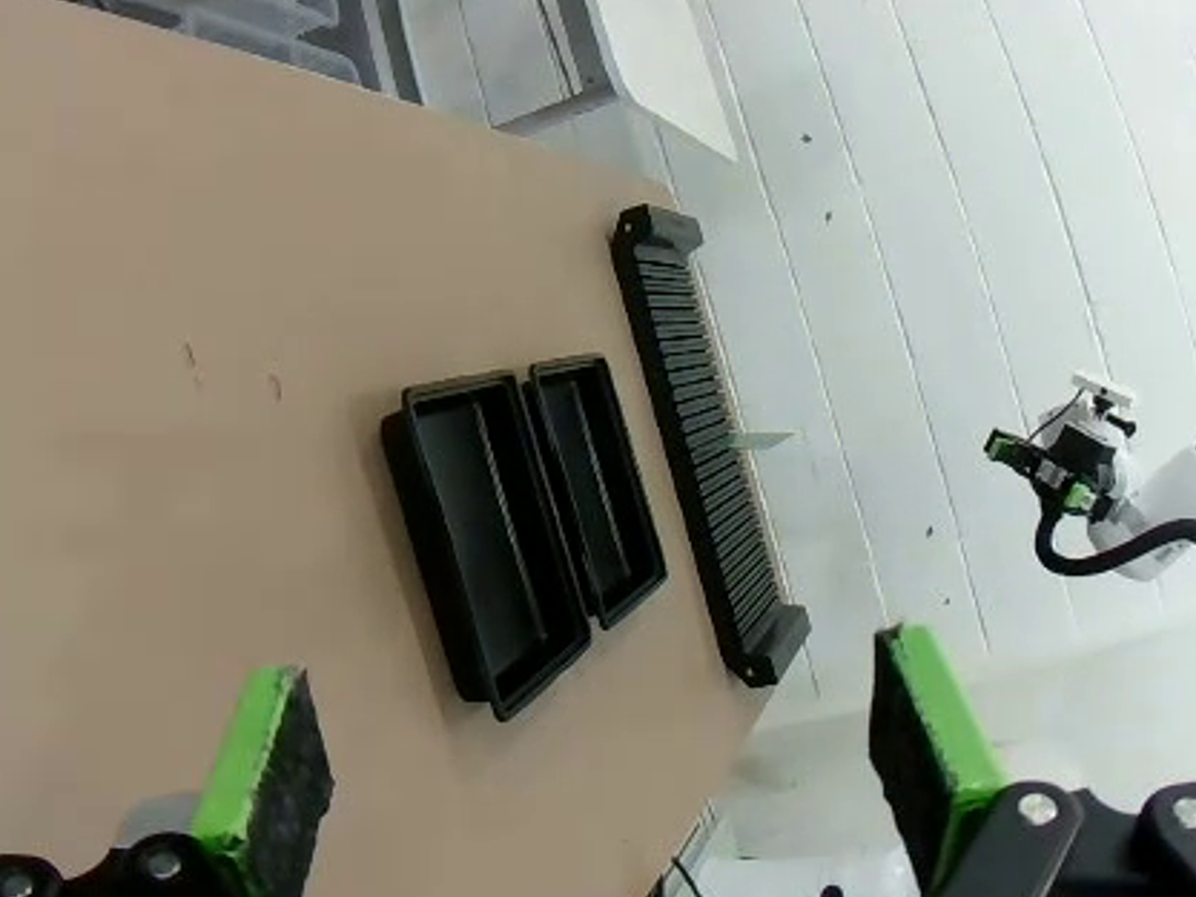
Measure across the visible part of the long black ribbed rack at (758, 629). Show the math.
Actual span: about 47.7 cm
Edge pixels: (646, 208), (776, 681)
Apparent span = sqrt((776 - 646)^2 + (681 - 208)^2) = 491 px
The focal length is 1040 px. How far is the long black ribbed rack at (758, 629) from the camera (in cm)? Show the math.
Depth = focal length * actual span / apparent span = 1040 * 47.7 / 491 = 101.0 cm
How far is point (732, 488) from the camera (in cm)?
106.6
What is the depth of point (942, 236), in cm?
198.1
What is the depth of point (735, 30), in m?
2.128
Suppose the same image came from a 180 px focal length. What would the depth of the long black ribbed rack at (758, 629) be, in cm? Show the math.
Depth = focal length * actual span / apparent span = 180 * 47.7 / 491 = 17.5 cm
